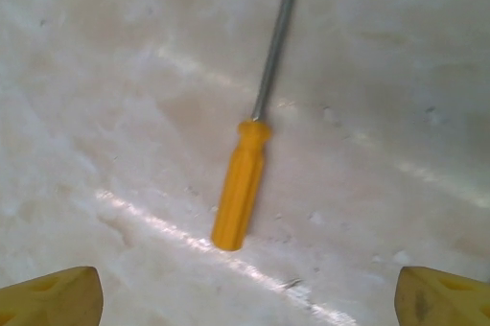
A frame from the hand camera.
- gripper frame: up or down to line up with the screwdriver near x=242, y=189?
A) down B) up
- A
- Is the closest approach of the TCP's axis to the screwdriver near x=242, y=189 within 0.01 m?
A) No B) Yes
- A
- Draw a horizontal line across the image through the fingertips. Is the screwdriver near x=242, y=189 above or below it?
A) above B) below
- A
